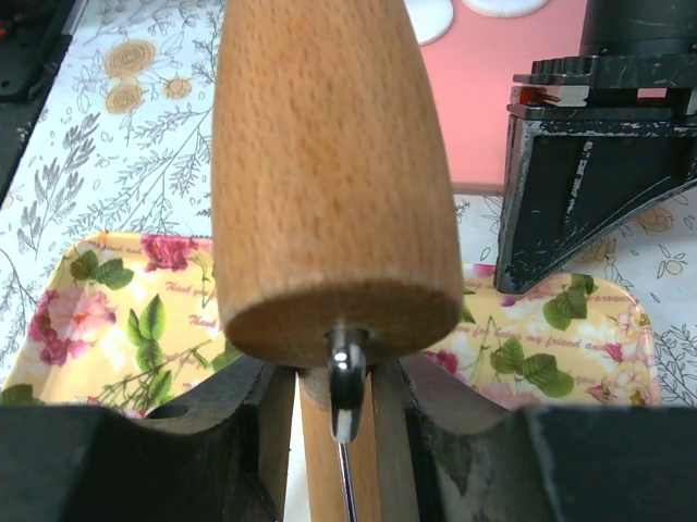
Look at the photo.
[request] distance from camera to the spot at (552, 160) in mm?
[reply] 186 mm
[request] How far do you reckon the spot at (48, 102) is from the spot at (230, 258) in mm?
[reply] 345 mm
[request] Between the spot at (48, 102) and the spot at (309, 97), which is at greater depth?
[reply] the spot at (48, 102)
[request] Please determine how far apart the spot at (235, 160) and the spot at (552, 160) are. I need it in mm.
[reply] 149 mm
